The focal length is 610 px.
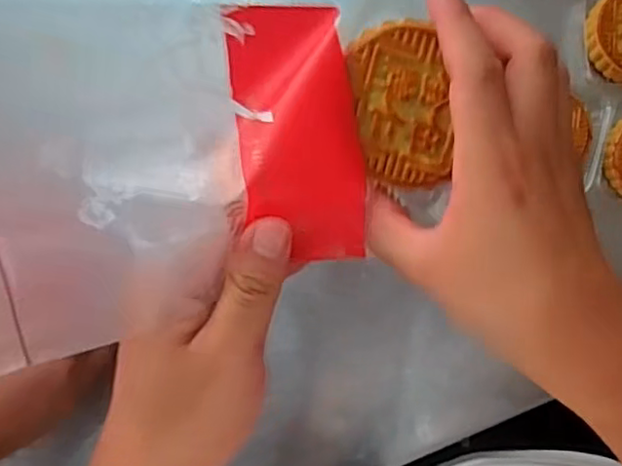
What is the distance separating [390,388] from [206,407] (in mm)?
254

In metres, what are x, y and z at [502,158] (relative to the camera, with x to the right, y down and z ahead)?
(0.067, -0.026, 0.203)

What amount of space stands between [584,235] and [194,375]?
0.150m

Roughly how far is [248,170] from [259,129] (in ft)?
0.054

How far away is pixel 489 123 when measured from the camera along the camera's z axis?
8.04 inches

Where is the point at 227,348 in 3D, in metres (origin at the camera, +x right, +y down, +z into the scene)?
(-0.026, 0.040, 0.231)

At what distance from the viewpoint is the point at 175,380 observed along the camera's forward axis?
234 mm

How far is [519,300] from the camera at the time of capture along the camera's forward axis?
0.677ft

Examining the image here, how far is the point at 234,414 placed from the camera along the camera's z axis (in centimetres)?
23.9

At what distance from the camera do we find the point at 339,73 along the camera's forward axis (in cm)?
23.7

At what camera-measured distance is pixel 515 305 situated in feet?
0.681

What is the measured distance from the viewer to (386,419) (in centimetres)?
47.1

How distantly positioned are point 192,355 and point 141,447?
0.133 ft

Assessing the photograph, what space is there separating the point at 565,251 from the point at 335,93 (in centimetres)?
10.6

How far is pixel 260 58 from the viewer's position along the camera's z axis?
9.54 inches

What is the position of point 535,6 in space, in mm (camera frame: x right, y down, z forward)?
(167, -169, 424)

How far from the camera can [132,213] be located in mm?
238

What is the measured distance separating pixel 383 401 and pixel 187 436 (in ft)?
0.837
